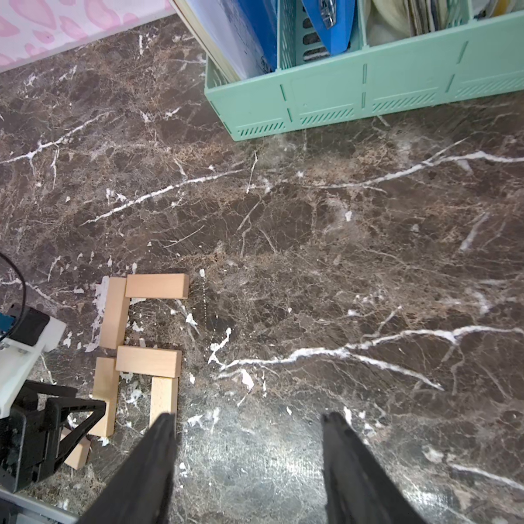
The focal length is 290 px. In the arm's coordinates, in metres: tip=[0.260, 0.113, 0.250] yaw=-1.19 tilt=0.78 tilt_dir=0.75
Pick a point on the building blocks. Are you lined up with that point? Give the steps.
Building blocks: pixel (149, 361)
Going straight down, the gripper lands at: (323, 372)
Offset right in the picture ~ -0.212 m
Offset up in the picture ~ 0.005 m
Picture right, in the arm's axes = (cos(yaw), sin(yaw)) = (cos(-1.19), sin(-1.19)) = (0.372, -0.928)
Picture up, in the arm's axes = (-sin(yaw), cos(yaw)) = (0.928, 0.372)
Move = offset right * picture right + offset up * picture up = -0.212 * (0.372, -0.928) + 0.005 * (0.928, 0.372) = (-0.074, 0.199) m
Goal = tip + move = (0.260, 0.113) + (-0.074, 0.199) = (0.186, 0.312) m
Length of the move = sqrt((-0.074)**2 + 0.199**2) = 0.212 m
Lined up (within 0.02 m)? 0.212 >= 0.02, so no
